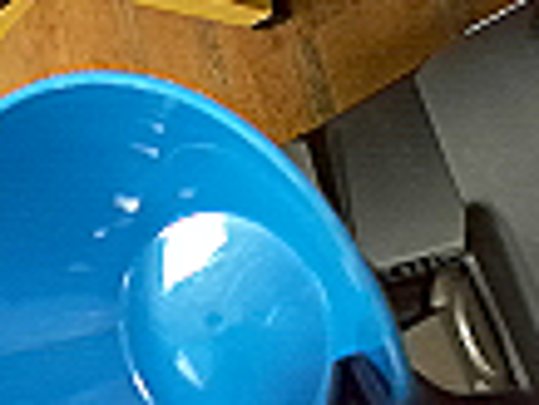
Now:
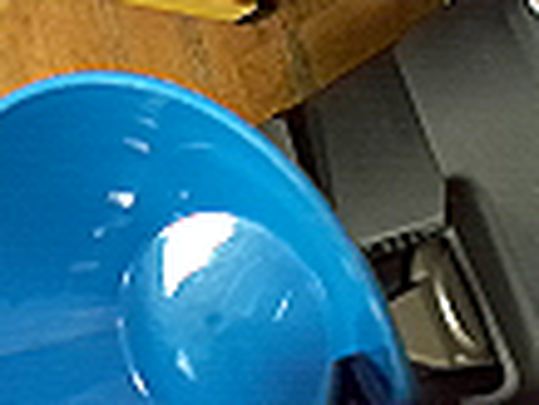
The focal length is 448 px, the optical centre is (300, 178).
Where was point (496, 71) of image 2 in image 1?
[517, 101]
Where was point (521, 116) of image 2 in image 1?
out of view
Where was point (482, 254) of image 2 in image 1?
[501, 281]
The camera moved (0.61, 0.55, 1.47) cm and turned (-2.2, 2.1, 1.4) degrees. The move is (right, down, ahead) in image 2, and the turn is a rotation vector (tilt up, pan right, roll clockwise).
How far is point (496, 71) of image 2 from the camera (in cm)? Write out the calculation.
Same point in image 1: (517, 101)
Lens distortion: small
Without the rotation = (517, 101) rotated by (2.2, -2.1, -1.4) degrees = (496, 80)
Shift in y = 80 - 71 = 9 px, too small to triangulate
Depth by eye ≈ 45.2 cm
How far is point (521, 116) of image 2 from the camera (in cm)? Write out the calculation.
Same point in image 1: out of view, so can't triangulate
Depth by eye ≈ 44.0 cm
